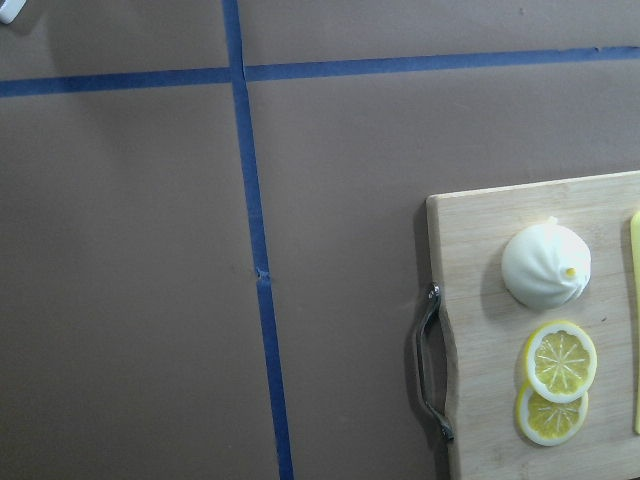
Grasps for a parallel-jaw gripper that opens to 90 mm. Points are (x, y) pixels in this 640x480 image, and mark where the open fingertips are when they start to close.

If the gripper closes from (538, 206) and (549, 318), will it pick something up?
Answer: Yes

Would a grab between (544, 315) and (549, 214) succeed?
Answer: Yes

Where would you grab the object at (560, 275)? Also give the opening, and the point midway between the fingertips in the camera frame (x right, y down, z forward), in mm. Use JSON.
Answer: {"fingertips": [[526, 321], [550, 208]], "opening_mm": 80, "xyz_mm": [151, 16, 323]}

